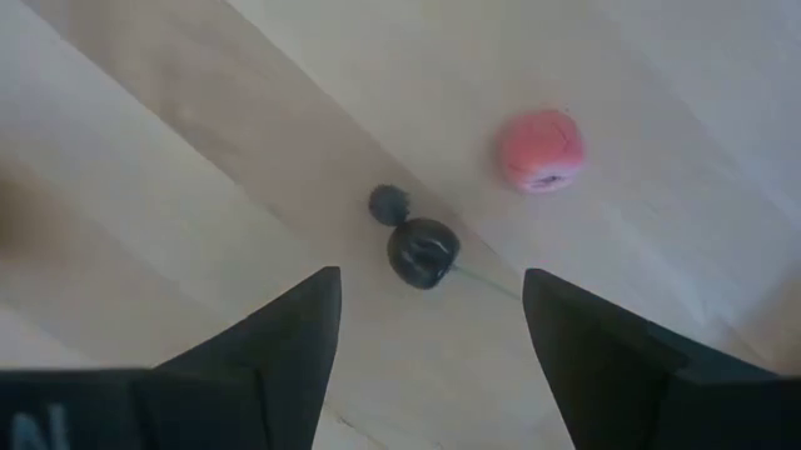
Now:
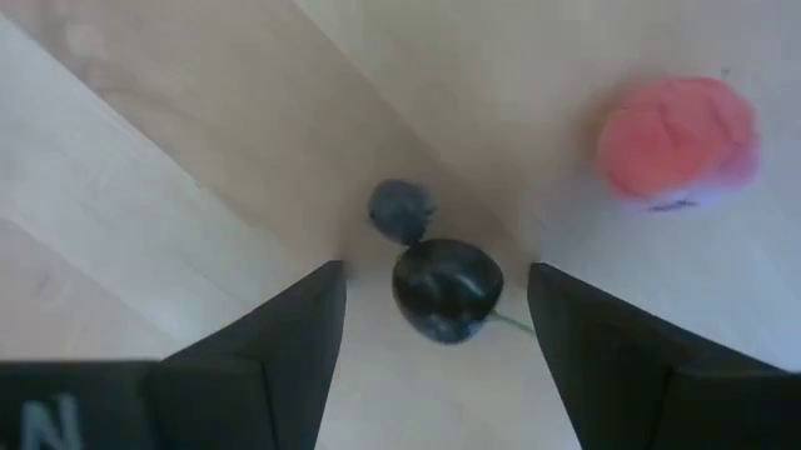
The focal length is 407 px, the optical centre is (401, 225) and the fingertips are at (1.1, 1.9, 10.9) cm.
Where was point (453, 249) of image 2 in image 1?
[428, 224]
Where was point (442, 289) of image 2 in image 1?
[423, 250]
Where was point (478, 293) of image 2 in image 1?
[446, 251]
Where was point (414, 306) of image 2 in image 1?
[403, 264]
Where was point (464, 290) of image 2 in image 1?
[438, 250]
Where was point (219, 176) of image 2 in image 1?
[267, 191]
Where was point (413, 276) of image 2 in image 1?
[402, 245]
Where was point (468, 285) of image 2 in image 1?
[440, 246]
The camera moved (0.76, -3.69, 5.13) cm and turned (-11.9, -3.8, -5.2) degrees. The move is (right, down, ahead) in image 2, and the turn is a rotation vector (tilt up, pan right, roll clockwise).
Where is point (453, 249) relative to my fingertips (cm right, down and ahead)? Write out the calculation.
Match in image 1: (428, 224)
Lens distortion: small
Corrected for the turn = (428, 224) rotated by (11.9, 3.8, 5.2) degrees = (460, 142)
Disparity in y = 142 − 249 = -107 px
Pixels from centre = 142 − 225 = -83 px
Depth = (focal length × move down − pixels from centre × move ahead) / disparity = (407 × (-3.69) − (-83) × 5.13) / (-107) = (-1501.83 − (-425.79)) / (-107) = -1076.04 / (-107) = 10.1 cm
Right of the camera = (x − centre x) × depth / focal length = (453 − 401) × 10.1 / 407 = 1.3 cm
Down from the camera = (y − centre y) × depth / focal length = (249 − 225) × 10.1 / 407 = 0.6 cm
Offset = (right, down, depth) − fingertips = (1.3, 0.6, 10.1) − (1.1, 1.9, 10.9) = (0.2, -1.3, -0.8) cm
Between the fingers? maybe
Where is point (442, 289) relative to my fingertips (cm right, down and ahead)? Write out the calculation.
Match in image 1: (423, 250)
Lens distortion: small
Corrected for the turn = (423, 250) rotated by (11.9, 3.8, 5.2) degrees = (452, 168)
Disparity in y = 168 − 289 = -121 px
Pixels from centre = 168 − 225 = -57 px
Depth = (focal length × move down − pixels from centre × move ahead) / disparity = (407 × (-3.69) − (-57) × 5.13) / (-121) = (-1501.83 − (-292.41)) / (-121) = -1209.42 / (-121) = 10.0 cm
Right of the camera = (x − centre x) × depth / focal length = (442 − 401) × 10.0 / 407 = 1.0 cm
Down from the camera = (y − centre y) × depth / focal length = (289 − 225) × 10.0 / 407 = 1.6 cm
Offset = (right, down, depth) − fingertips = (1.0, 1.6, 10.0) − (1.1, 1.9, 10.9) = (-0.1, -0.3, -0.9) cm
Between the fingers? yes
